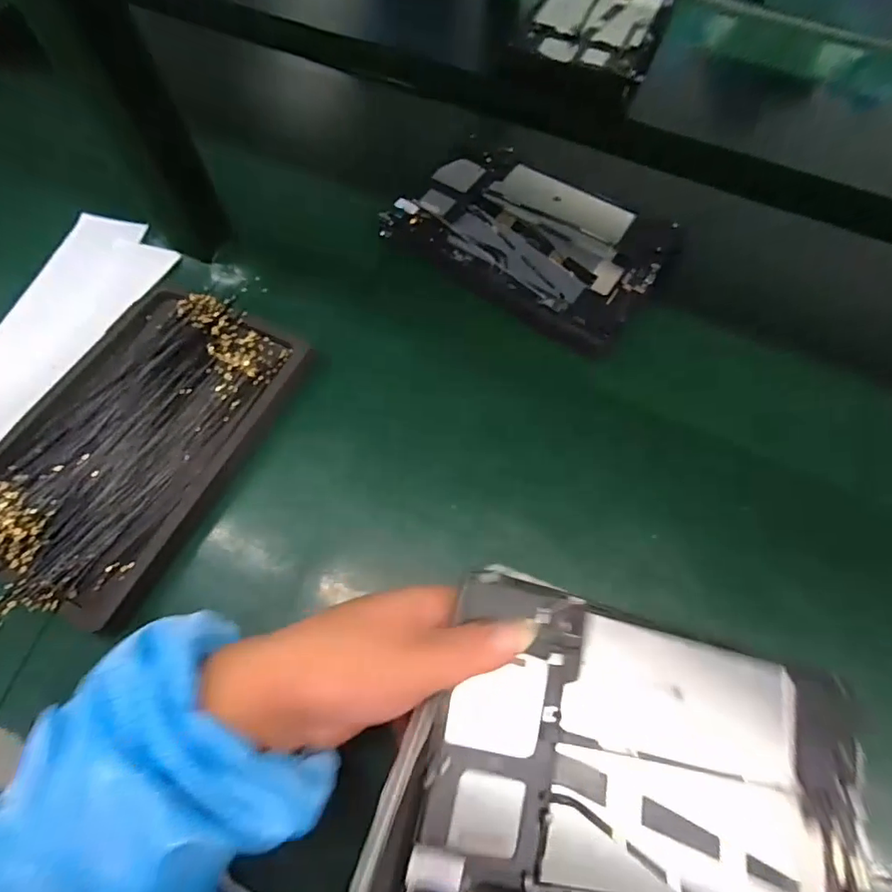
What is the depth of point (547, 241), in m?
0.44
